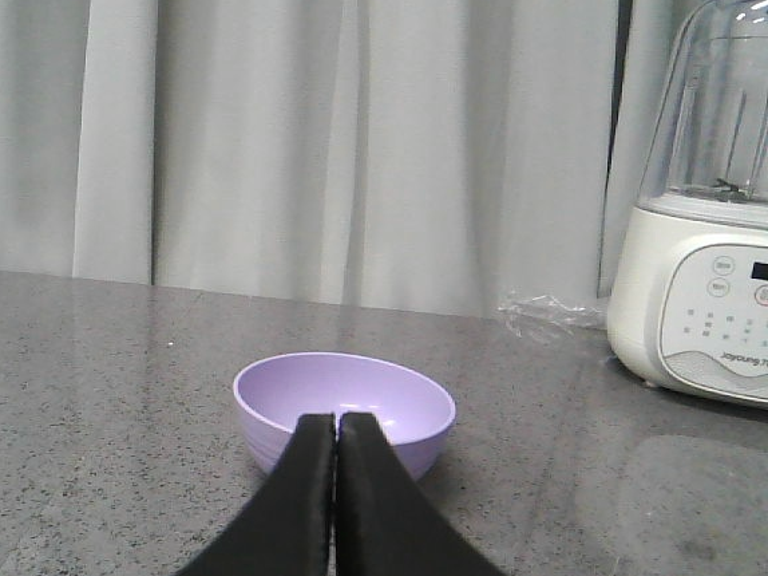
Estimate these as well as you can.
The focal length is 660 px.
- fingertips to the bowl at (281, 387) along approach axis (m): 0.289
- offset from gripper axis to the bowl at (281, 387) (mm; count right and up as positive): [-35, -145]
